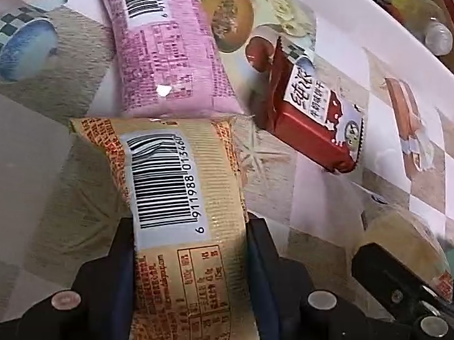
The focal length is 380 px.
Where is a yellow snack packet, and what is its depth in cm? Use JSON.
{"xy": [175, 171], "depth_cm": 11.5}
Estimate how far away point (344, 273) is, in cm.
20.4
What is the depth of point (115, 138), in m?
0.12
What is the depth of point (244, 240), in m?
0.11
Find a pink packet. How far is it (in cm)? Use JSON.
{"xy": [171, 71], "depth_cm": 16.6}
